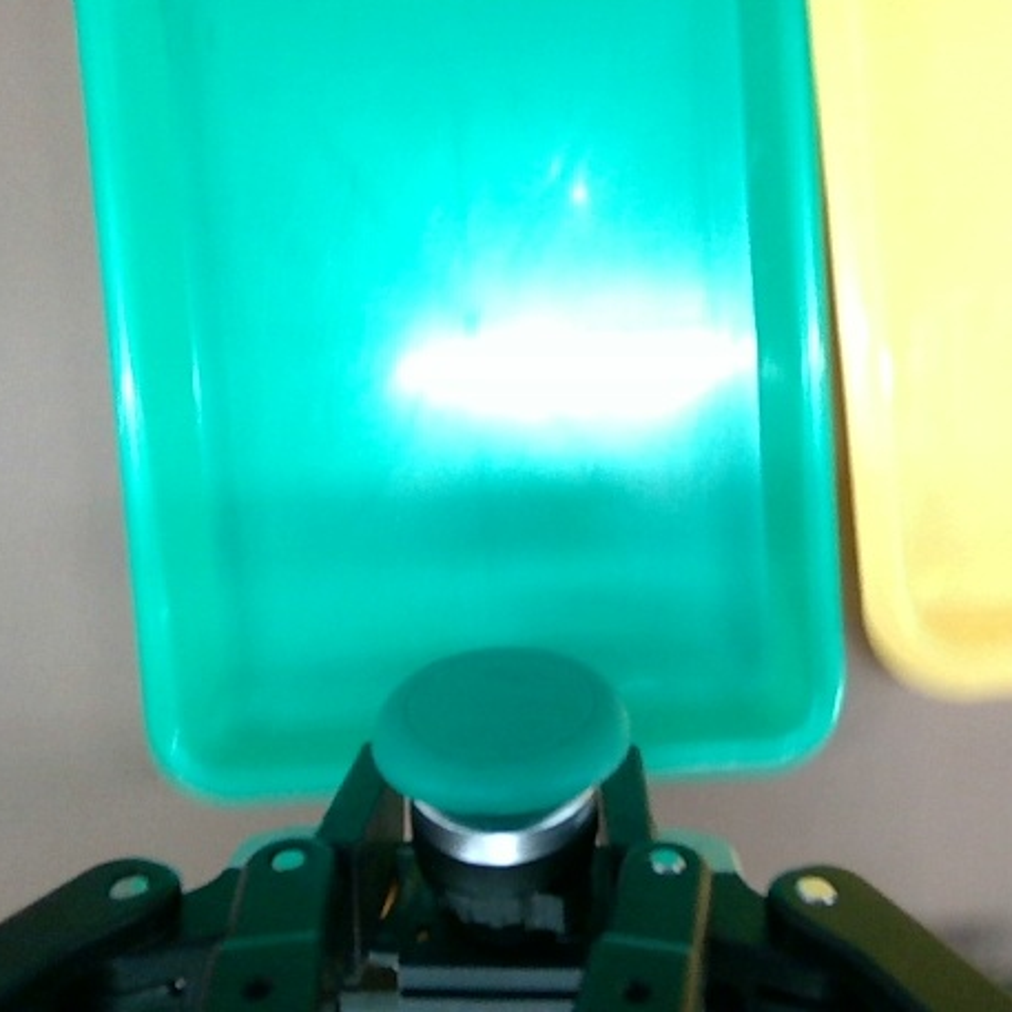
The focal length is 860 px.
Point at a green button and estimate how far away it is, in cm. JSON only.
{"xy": [499, 734], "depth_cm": 12.5}
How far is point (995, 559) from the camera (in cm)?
32.5
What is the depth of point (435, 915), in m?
0.125
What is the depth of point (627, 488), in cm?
32.4
